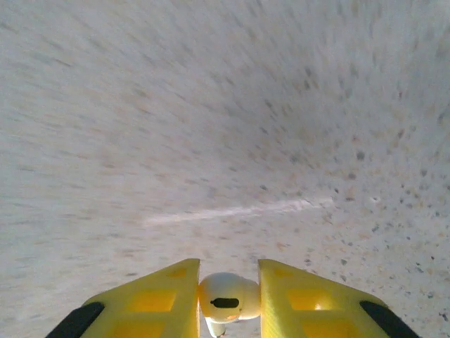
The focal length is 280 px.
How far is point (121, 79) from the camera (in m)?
0.132
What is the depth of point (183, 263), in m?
0.086
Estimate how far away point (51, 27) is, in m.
0.130
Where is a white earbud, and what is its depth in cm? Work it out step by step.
Location: (228, 297)
Edges: (220, 273), (238, 319)
Size in pixels = sqrt((238 - 220)^2 + (319 - 273)^2) = 49 px
Physical size ≈ 1.5 cm
Depth = focal length * physical size / size in pixels = 280 * 1.5 / 49 = 8.6 cm
